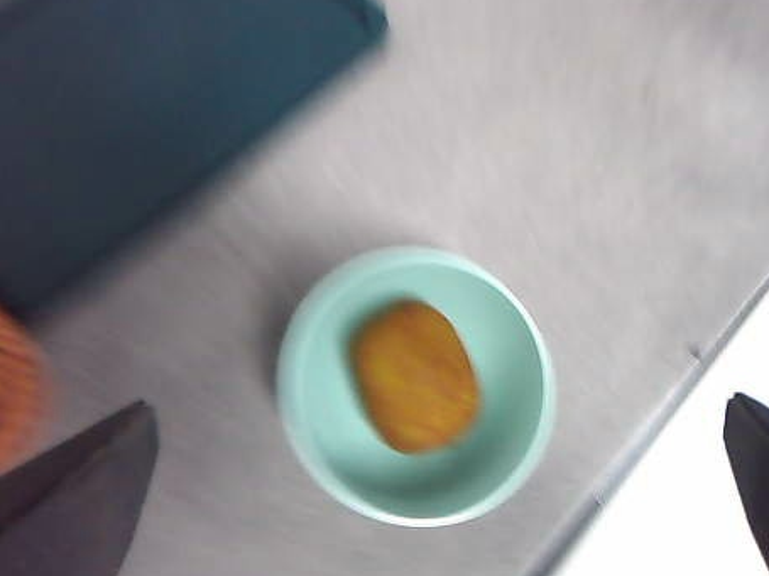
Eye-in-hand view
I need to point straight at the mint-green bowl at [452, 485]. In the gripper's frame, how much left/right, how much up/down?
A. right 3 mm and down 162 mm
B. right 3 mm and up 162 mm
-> A
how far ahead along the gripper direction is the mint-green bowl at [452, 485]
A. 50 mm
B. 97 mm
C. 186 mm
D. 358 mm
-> C
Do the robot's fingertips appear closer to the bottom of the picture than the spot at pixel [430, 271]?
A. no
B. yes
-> B
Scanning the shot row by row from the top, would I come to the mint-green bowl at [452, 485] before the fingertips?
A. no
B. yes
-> A
